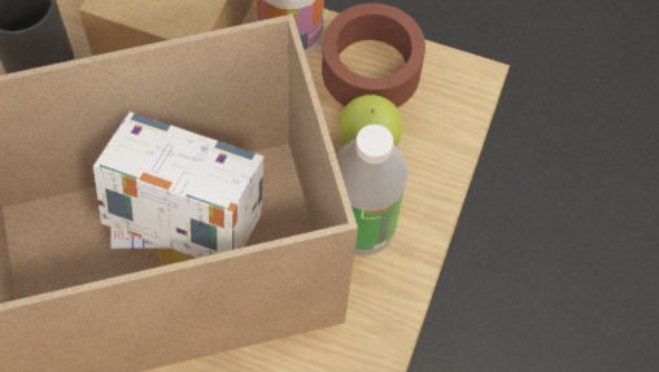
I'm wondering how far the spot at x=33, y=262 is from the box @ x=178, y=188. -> 234 mm
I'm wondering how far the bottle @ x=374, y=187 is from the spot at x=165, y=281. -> 211 mm
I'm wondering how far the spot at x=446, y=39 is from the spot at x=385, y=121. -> 1051 mm
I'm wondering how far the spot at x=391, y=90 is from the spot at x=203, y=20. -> 197 mm
